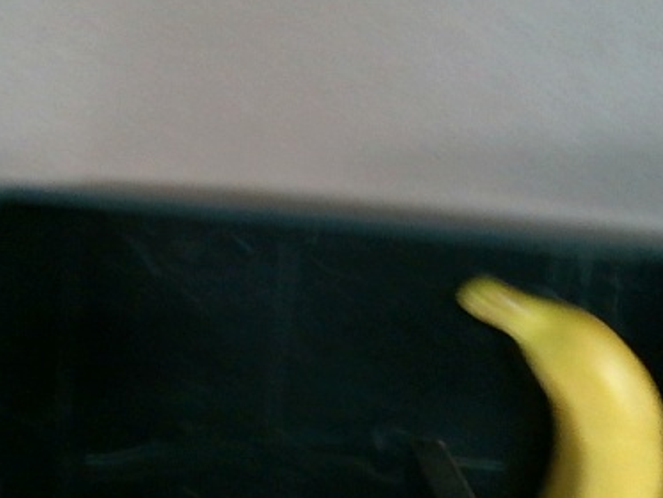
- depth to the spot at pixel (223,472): 31.6 cm
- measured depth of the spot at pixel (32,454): 30.2 cm
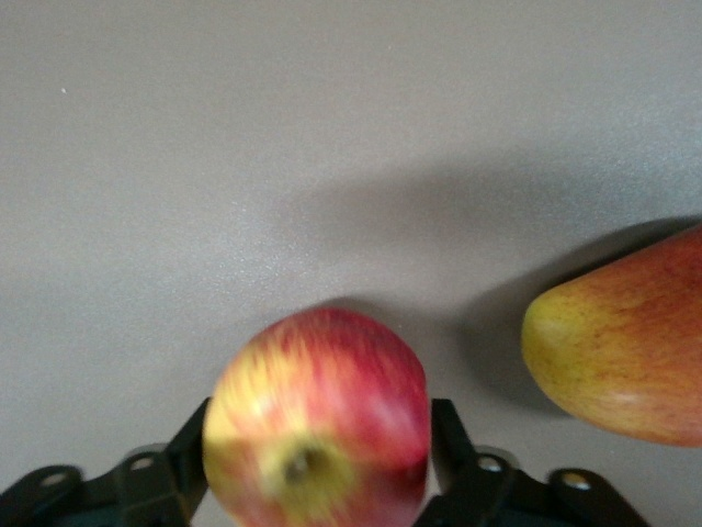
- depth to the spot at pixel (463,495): 9.3 cm
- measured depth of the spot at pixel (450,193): 16.4 cm
